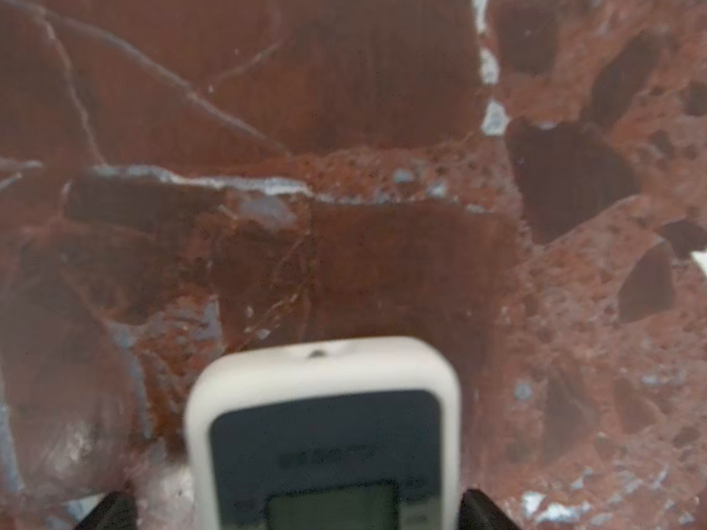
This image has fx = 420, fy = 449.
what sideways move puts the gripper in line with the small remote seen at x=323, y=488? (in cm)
The lateral move that lines the hand up with the small remote seen at x=323, y=488 is 0.6 centimeters right.

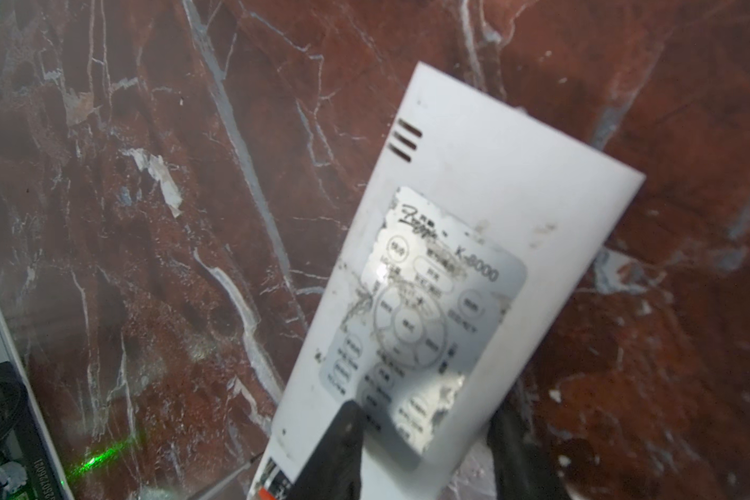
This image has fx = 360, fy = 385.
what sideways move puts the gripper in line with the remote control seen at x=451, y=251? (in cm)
The lateral move that lines the hand up with the remote control is 0.7 centimeters right.

